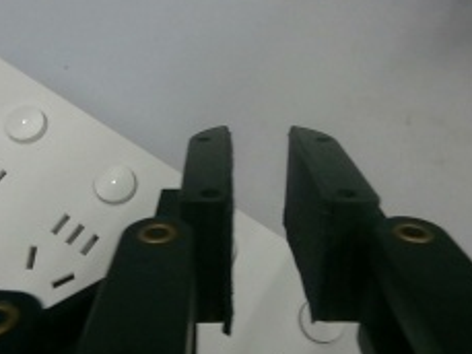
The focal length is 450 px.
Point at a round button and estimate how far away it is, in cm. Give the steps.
Pixel: (25, 120)
Opposite edges: (5, 124), (46, 124)
Size in pixels = 46 − 5 = 41 px
Actual size ≈ 1.5 cm
Distance from the camera = focal length × actual size ÷ size in pixels = 450 × 1.5 ÷ 41 = 16.5 cm
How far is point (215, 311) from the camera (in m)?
0.089
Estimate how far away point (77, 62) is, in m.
0.215
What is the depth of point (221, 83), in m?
0.214
